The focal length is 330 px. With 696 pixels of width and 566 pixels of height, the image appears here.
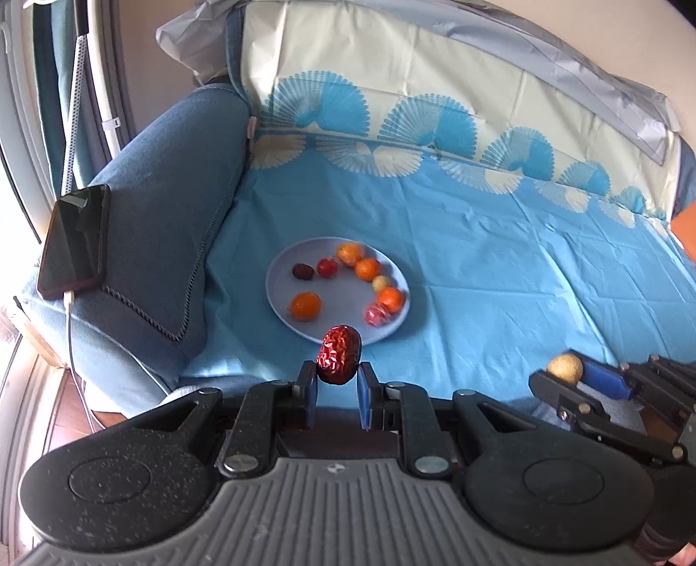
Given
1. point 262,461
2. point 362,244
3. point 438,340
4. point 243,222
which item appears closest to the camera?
point 262,461

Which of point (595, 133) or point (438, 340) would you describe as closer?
point (438, 340)

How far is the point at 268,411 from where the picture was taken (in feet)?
0.273

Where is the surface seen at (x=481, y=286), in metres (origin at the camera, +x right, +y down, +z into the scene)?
(0.239, -0.007, 0.505)

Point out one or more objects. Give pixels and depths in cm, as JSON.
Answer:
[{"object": "blue armrest", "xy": [174, 209], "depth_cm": 36.5}, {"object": "cloth-covered backrest", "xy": [435, 100], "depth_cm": 67.6}, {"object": "phone", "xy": [74, 239], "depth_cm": 24.3}, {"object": "pale blue plate", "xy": [278, 300], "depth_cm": 41.7}, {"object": "blue cloth", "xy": [500, 270], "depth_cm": 53.8}, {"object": "wrinkled red date", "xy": [339, 353], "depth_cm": 13.8}]

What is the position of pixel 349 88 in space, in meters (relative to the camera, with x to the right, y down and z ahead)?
(0.025, -0.475, 0.657)

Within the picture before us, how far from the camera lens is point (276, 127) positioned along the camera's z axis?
0.703 metres

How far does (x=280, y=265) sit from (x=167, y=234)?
16.7cm

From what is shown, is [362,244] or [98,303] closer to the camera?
[98,303]

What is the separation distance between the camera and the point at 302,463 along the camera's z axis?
2.38 inches

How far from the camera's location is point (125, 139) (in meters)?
0.804

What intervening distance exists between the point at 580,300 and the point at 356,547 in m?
0.668

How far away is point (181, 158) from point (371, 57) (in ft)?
1.659

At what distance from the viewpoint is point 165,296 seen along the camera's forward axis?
12.34 inches

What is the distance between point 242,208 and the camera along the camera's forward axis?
1.843ft

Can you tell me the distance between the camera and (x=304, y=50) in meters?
0.592

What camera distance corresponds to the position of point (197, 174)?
1.424 feet

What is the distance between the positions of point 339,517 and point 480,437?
0.041 m
